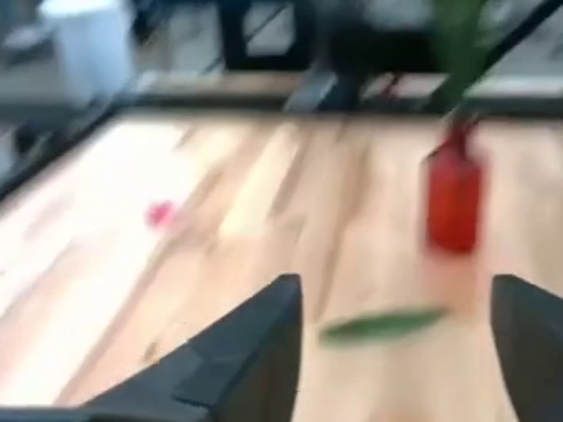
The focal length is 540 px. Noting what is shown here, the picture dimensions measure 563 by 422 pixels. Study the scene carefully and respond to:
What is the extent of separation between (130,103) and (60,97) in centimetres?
293.2

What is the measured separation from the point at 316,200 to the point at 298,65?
65.0 cm

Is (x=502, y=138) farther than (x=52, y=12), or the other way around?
(x=52, y=12)

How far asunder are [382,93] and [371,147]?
0.152 meters

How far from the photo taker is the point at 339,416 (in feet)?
1.199

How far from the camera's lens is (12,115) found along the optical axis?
3.308m

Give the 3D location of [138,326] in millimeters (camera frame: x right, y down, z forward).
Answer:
(-115, 95, 462)

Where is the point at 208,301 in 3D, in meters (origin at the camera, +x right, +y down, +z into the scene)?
(-0.062, 0.079, 0.483)

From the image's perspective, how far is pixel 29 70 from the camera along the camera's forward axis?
4069 millimetres

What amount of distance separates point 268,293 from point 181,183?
1.943 feet

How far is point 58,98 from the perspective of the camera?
11.521 feet

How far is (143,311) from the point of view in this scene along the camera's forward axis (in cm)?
47.8

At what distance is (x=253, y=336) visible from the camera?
0.254 feet

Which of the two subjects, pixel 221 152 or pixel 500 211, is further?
pixel 221 152

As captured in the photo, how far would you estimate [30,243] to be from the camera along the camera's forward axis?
583mm

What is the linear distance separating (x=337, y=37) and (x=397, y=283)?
40.8 centimetres

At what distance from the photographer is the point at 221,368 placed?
0.225 feet

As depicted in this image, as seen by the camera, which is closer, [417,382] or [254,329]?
[254,329]

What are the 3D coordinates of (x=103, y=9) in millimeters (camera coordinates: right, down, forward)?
(-980, -1128, 3122)

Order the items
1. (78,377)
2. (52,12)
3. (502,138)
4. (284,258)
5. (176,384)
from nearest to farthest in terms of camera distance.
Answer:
1. (176,384)
2. (78,377)
3. (284,258)
4. (502,138)
5. (52,12)

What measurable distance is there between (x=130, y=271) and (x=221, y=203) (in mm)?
138

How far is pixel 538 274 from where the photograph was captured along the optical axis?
0.468 meters

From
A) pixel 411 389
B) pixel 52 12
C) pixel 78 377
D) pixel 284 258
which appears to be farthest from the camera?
pixel 52 12
